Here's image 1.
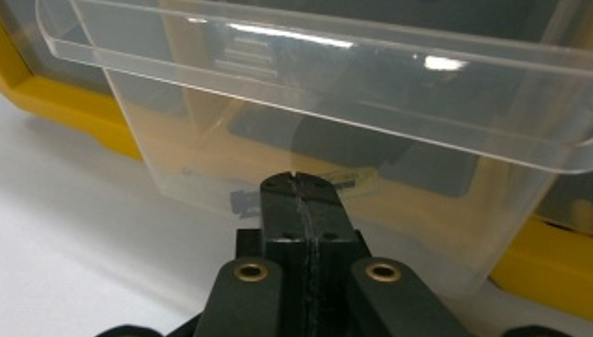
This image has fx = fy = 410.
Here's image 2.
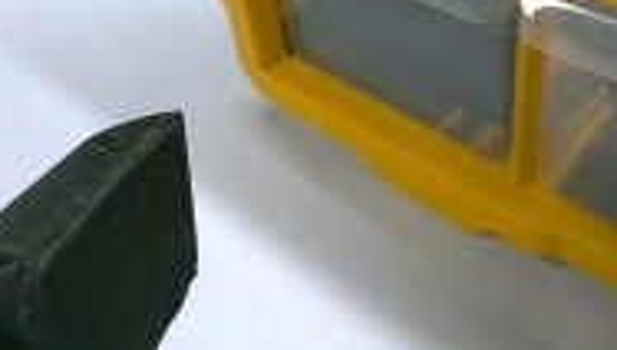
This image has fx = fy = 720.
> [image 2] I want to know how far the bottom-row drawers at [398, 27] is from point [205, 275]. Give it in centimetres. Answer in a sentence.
A straight line from the bottom-row drawers at [398, 27] to point [205, 275] would be 10.9 centimetres long.
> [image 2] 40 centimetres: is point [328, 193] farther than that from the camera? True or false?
False.
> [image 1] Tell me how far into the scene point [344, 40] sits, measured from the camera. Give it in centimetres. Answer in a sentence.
Looking through the camera, point [344, 40] is about 6.3 centimetres away.
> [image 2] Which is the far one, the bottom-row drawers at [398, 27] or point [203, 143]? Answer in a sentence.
Depth comparison of the bottom-row drawers at [398, 27] and point [203, 143]: the farther is point [203, 143].
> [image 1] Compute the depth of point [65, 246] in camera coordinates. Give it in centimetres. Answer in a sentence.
The depth of point [65, 246] is 16.6 centimetres.
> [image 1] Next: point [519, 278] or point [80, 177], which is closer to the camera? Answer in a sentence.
Comparing point [519, 278] and point [80, 177], the smaller distance from the camera belongs to point [519, 278].
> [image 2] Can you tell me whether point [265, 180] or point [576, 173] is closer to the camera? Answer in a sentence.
Between point [265, 180] and point [576, 173], the one closer to the camera is point [576, 173].
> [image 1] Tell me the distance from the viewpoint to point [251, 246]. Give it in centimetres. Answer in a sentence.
The estimated depth of point [251, 246] from the camera is 8.6 centimetres.
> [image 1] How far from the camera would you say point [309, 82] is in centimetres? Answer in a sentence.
The z-distance from the camera to point [309, 82] is 7.0 centimetres.
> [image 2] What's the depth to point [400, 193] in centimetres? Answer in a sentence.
The range from the camera to point [400, 193] is 27.5 centimetres.
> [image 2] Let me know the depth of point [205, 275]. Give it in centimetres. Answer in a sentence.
Point [205, 275] is at a depth of 26.4 centimetres.
